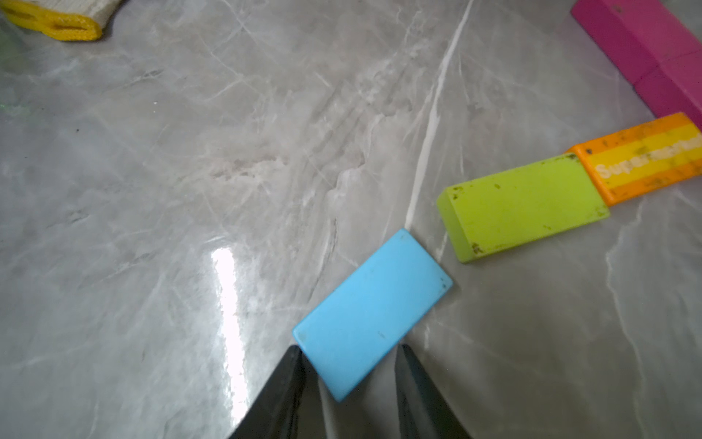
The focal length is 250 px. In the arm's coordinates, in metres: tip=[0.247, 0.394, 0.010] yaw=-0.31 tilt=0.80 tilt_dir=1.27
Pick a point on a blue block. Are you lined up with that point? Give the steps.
Blue block: pixel (372, 313)
Spot straight below the gripper: (350, 359)
Error right in the picture ≈ 0.008 m
Error up in the picture ≈ 0.015 m
Picture right, in the arm's axes = (cos(yaw), sin(yaw)) = (cos(-0.31), sin(-0.31)) = (0.952, -0.305)
Picture up, in the arm's axes = (-sin(yaw), cos(yaw)) = (0.305, 0.952)
Move = error right × picture right + error up × picture up = 0.008 × (0.952, -0.305) + 0.015 × (0.305, 0.952) = (0.012, 0.012) m
New position = tip + move = (0.247, 0.394) + (0.012, 0.012) = (0.259, 0.406) m
Distance to move = √(0.012² + 0.012²) = 0.017 m
Lined up (within 0.02 m)? 0.017 < 0.02, so yes
